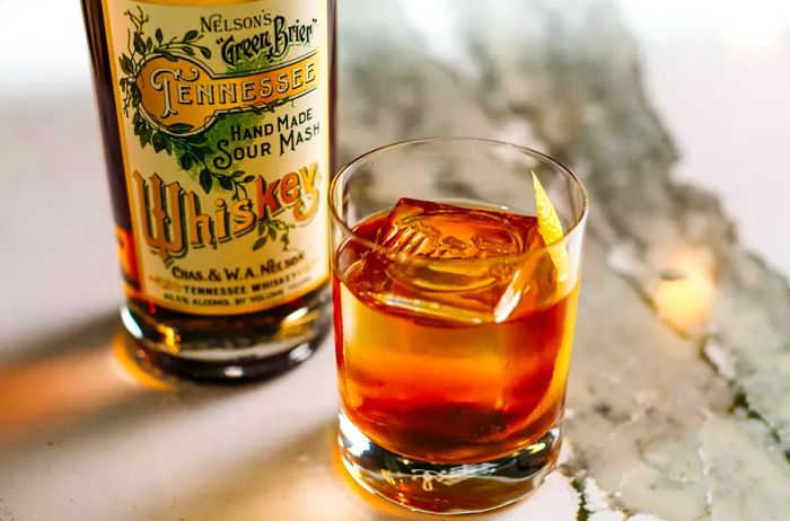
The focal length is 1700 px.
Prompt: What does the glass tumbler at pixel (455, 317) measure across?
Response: 0.079 m

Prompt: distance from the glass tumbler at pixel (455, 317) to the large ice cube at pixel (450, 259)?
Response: 0.021 m

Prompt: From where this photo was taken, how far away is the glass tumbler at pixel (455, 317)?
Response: 0.544 m

